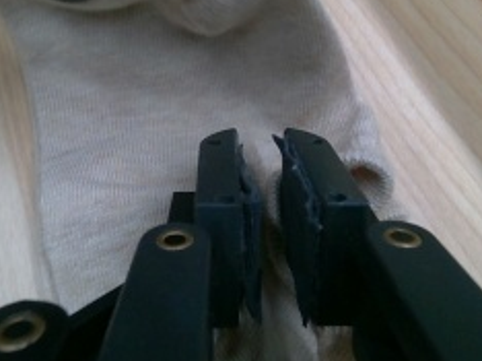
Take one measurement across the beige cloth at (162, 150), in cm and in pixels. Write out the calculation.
Physical span: about 7.6 cm
Opposite edges: (40, 185), (355, 96)
Apparent span = sqrt((355 - 40)^2 + (185 - 96)^2) = 327 px
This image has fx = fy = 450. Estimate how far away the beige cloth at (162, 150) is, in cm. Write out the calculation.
Depth = focal length * physical span / apparent span = 450 * 7.6 / 327 = 10.5 cm
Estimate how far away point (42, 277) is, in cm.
9.4
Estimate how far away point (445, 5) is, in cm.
15.4
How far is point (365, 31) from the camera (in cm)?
14.6
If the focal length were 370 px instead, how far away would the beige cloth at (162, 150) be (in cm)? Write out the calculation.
Depth = focal length * physical span / apparent span = 370 * 7.6 / 327 = 8.6 cm
